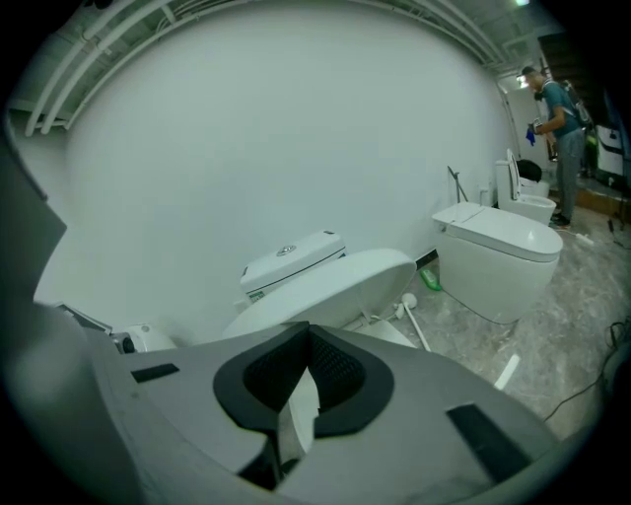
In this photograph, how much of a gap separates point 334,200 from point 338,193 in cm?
4.4

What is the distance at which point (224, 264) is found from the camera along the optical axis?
0.76m

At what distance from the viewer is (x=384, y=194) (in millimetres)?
829

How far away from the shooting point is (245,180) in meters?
0.66

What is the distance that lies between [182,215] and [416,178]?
1.45 metres

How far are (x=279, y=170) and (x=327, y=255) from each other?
531 mm

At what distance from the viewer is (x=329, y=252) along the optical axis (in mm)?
427

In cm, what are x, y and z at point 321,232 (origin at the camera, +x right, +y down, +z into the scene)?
(3.5, -6.6, 53.9)

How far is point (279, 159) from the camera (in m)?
0.67

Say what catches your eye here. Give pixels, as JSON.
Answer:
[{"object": "person", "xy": [558, 129]}]

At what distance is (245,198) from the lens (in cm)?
68.7

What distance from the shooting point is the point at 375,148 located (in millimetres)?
738

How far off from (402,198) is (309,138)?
68.3 cm

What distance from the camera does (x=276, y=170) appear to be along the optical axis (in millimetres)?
679

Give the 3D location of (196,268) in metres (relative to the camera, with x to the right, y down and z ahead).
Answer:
(-0.662, 0.106, 0.727)

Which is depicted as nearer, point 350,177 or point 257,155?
point 257,155

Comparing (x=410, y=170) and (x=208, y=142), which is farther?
(x=410, y=170)
